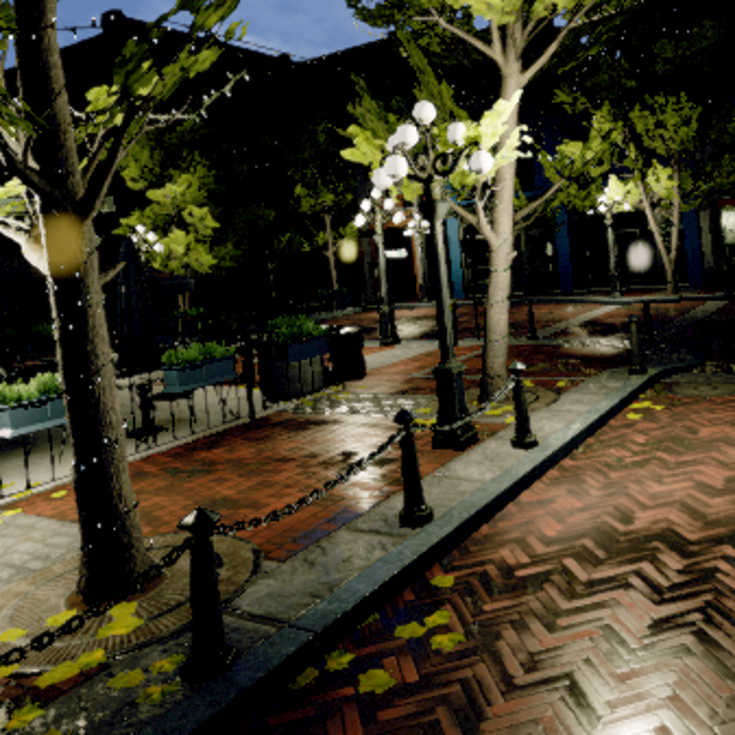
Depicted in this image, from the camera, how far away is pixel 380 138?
337 inches

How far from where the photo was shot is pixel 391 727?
12.0 ft

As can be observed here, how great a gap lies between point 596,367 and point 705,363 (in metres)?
1.80

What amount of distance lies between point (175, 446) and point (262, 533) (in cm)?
370

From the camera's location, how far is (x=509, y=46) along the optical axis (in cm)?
824

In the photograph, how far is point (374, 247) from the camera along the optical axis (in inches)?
1286

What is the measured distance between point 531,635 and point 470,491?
6.79 feet

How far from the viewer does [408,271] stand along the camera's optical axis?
32.0 metres

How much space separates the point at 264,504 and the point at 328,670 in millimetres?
2642

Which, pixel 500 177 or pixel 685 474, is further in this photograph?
pixel 500 177

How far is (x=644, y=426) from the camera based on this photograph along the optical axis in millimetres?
7872

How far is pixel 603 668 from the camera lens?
12.4 feet

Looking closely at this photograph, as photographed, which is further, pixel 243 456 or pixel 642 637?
pixel 243 456

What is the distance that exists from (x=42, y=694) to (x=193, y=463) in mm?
4266

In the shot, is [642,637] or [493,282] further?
[493,282]

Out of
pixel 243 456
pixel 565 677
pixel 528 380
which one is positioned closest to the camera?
pixel 565 677

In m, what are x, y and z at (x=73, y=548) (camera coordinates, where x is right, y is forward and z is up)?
(-2.26, 6.30, -1.36)

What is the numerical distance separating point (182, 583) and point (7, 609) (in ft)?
3.60

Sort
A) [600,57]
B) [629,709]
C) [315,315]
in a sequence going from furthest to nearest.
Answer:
1. [315,315]
2. [600,57]
3. [629,709]

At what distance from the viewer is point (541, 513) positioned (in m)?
5.87

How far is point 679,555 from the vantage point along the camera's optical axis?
4801 mm

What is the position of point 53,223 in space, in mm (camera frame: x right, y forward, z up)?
(-2031, 4886, 988)

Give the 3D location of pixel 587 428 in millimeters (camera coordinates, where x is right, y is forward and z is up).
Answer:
(2485, 7703, -662)
